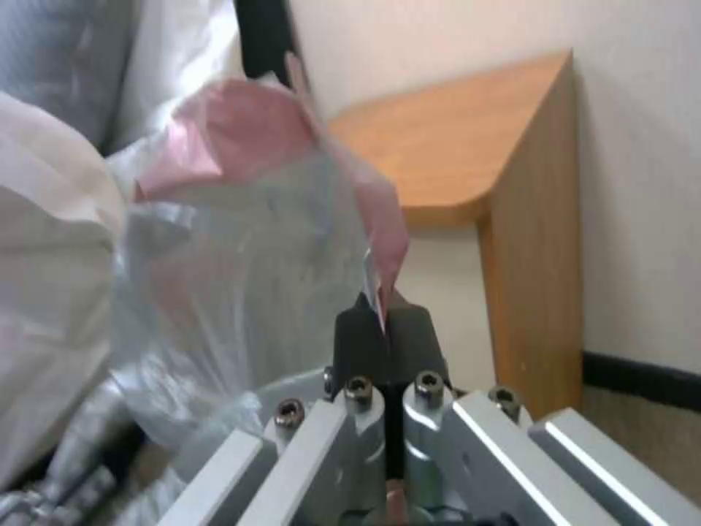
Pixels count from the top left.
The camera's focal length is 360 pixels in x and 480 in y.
**Taking depth into account, what's the distance between the point at (10, 269) and the point at (87, 169)? Give it in centimetres. No need to be exact. Use a full sentence.**
The straight-line distance between the point at (10, 269) and the point at (87, 169) is 10 centimeters.

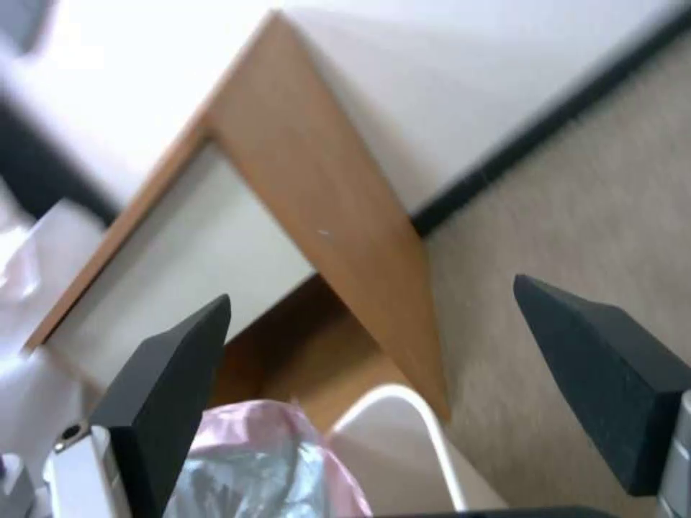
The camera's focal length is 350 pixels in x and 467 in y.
**Taking depth into account, what's the distance between the point at (635, 335) and the point at (487, 378)? Give it in centimetres. No need to be exact. Use a full sentence.**
The straight-line distance between the point at (635, 335) and the point at (487, 378) is 45 centimeters.

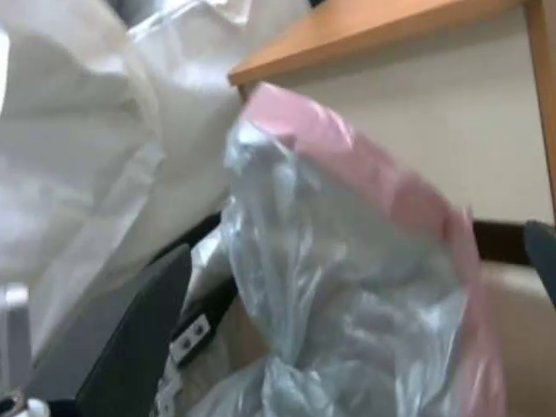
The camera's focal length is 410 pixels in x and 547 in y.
**Taking depth into account, what's the distance between the point at (500, 62) and the point at (312, 56)? Give it in centimetres. No need to be exact. Use a full sentence.**
The straight-line distance between the point at (500, 62) and the point at (312, 56) is 18 centimeters.

